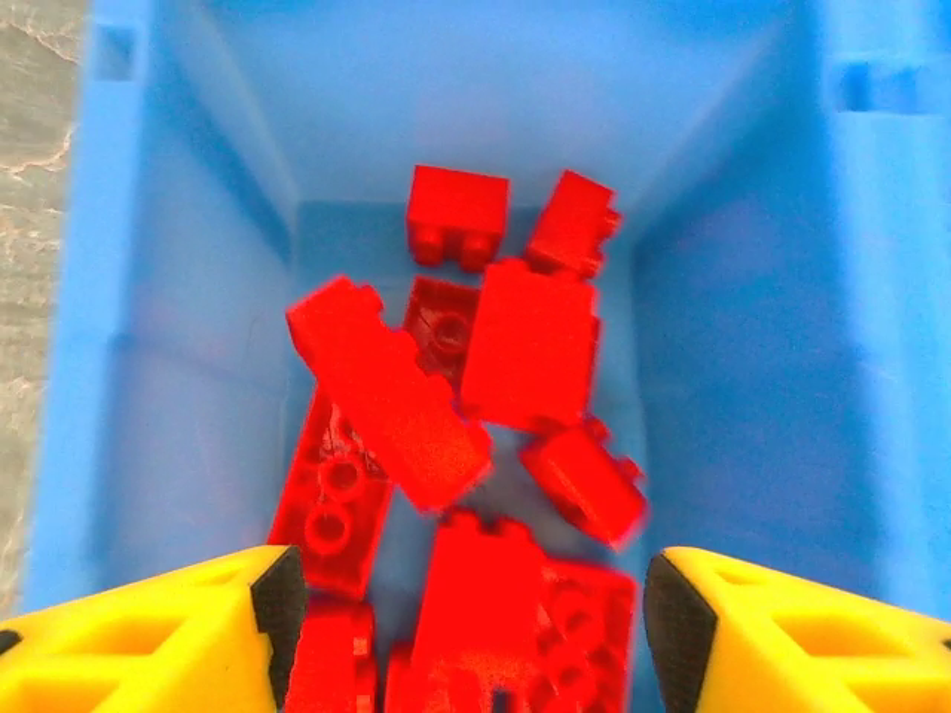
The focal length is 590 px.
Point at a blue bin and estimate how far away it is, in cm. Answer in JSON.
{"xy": [767, 134], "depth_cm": 13.4}
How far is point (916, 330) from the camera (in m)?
0.107
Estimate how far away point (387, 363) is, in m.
0.148
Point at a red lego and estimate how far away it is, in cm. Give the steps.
Pixel: (456, 214)
Edges: (407, 212), (504, 226)
Span in the image = √((504 - 407)² + (226 - 212)²) = 98 px
Real span ≈ 3.1 cm
Depth = focal length · real span / span in the image = 590 · 3.1 / 98 = 18.7 cm
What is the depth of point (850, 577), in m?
0.105
